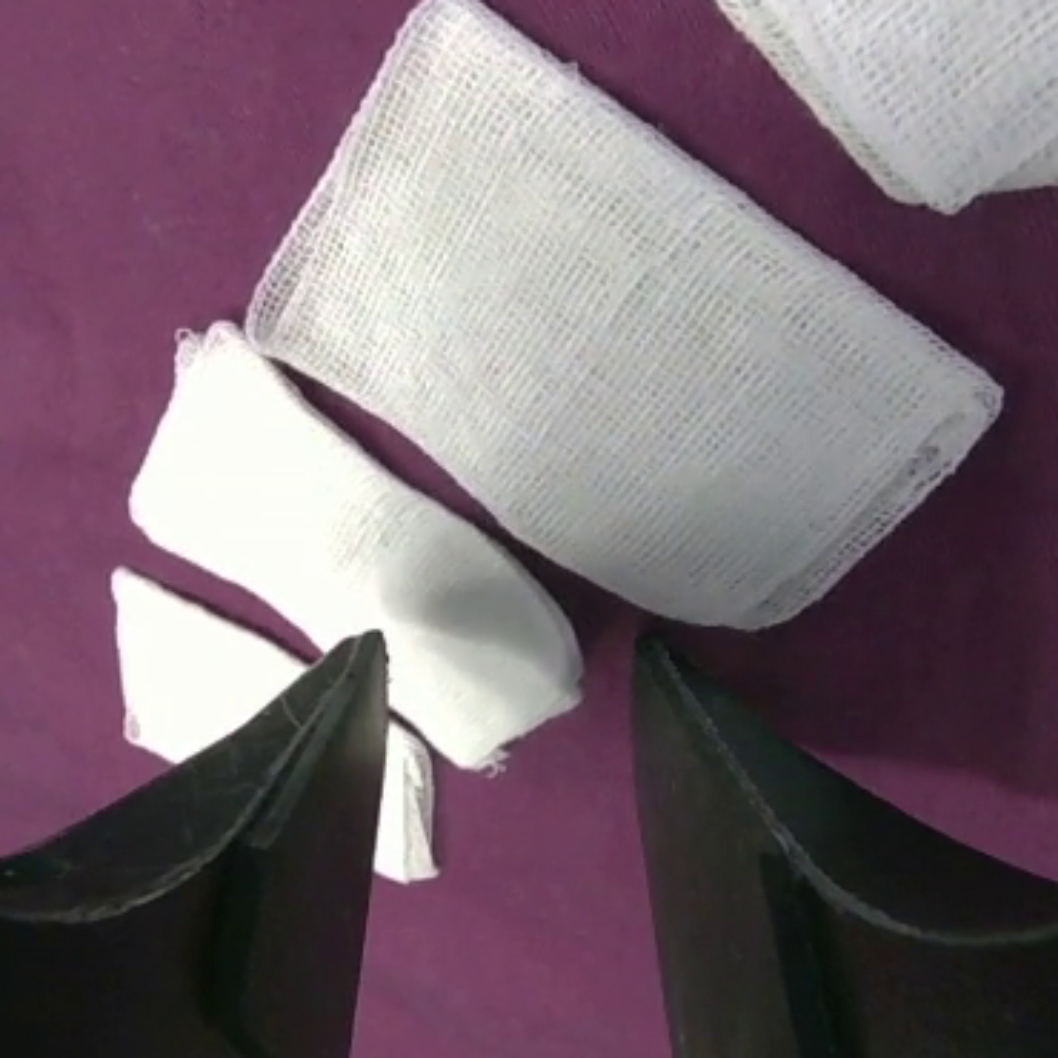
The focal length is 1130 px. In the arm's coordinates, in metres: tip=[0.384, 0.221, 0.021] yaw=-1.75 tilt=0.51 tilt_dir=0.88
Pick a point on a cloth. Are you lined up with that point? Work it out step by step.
Cloth: at (670, 396)
Going straight down, the gripper lands at: (523, 642)
Error right in the image ≈ 0.018 m
Error up in the image ≈ 0.044 m
Image right, in the arm's axes = (cos(yaw), sin(yaw)) = (cos(-1.75), sin(-1.75)) = (-0.178, -0.984)
Image up, in the arm's axes = (-sin(yaw), cos(yaw)) = (0.984, -0.178)
Move = error right × image right + error up × image up = 0.018 × (-0.178, -0.984) + 0.044 × (0.984, -0.178) = (0.040, -0.026) m
New position = tip + move = (0.384, 0.221) + (0.040, -0.026) = (0.424, 0.195) m
Distance to move = √(0.040² + (-0.026)²) = 0.048 m
Lined up (within 0.02 m)? 0.048 ≥ 0.02, so no
